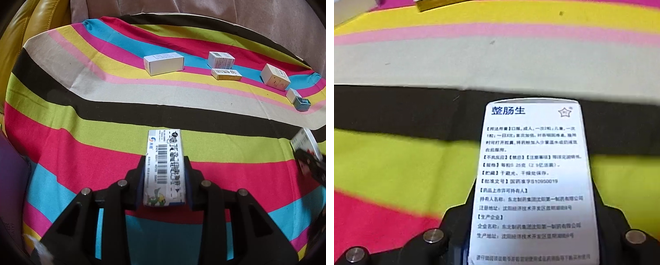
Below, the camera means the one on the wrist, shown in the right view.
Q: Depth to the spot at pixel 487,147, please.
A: I'd estimate 0.100 meters.
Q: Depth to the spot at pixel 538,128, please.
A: I'd estimate 0.102 meters.
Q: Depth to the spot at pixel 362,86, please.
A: I'd estimate 0.206 meters.
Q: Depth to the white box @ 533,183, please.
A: I'd estimate 0.089 meters.
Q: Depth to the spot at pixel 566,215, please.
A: I'd estimate 0.081 meters.
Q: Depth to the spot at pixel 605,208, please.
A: I'd estimate 0.088 meters.
